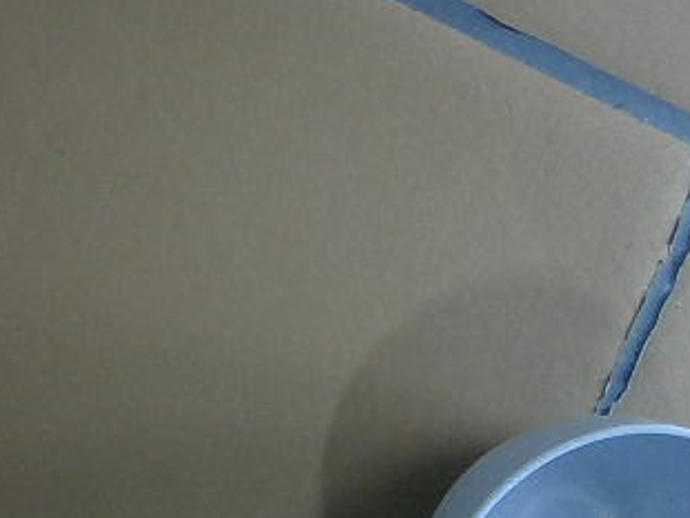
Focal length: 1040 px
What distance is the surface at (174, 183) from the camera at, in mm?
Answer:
328
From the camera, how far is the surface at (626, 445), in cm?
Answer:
34.8
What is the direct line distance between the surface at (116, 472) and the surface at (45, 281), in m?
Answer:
0.068
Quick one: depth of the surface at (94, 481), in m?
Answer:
0.336
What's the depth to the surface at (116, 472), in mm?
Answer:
338
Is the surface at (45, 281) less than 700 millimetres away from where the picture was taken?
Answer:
Yes.
